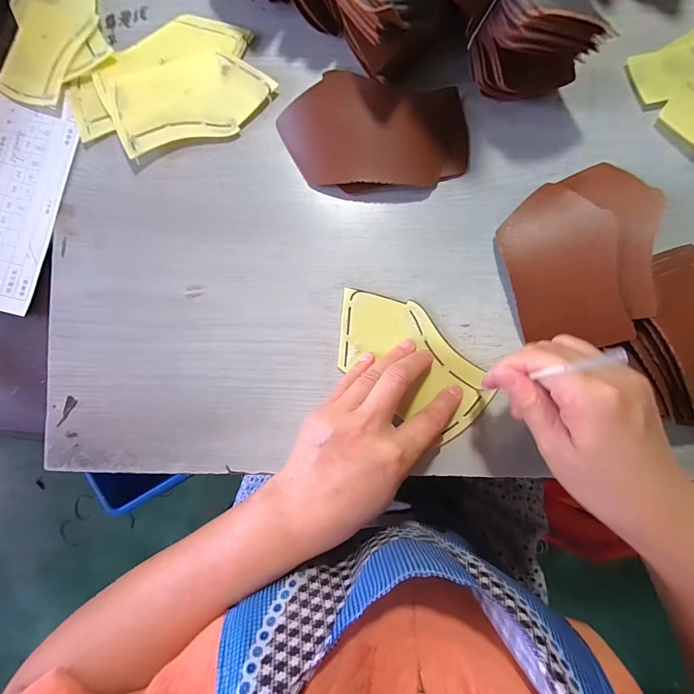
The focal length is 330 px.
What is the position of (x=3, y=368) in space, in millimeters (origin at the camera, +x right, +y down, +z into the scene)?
(-300, 20, 282)

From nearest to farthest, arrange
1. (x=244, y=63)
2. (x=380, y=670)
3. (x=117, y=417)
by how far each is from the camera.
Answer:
(x=380, y=670), (x=117, y=417), (x=244, y=63)

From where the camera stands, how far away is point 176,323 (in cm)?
28.1

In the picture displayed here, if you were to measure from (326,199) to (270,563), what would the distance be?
28.7cm

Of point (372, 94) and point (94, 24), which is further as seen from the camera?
point (94, 24)

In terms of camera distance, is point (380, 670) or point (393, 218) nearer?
point (380, 670)

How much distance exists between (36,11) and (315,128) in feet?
0.948

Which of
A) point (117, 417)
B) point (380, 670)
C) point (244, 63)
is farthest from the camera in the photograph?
point (244, 63)

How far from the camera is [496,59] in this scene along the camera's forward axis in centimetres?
27.5

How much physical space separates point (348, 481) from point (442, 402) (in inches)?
3.74

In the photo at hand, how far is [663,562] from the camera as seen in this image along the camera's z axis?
0.617ft

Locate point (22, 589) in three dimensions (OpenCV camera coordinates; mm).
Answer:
(-1169, 876, 1132)

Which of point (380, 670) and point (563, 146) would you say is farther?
point (563, 146)

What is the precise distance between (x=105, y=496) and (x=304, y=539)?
54.2cm

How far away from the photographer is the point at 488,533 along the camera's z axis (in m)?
0.437

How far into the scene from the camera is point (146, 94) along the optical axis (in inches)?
11.58

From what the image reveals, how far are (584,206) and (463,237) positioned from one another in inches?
3.57

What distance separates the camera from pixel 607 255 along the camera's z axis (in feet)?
0.858

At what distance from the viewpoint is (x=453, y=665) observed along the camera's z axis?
174 mm

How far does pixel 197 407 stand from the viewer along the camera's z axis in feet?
0.896

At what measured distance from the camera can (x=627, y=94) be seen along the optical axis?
12.17 inches

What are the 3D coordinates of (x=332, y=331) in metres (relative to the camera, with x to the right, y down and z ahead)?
(-0.012, -0.012, 0.279)

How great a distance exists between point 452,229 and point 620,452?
8.13 inches
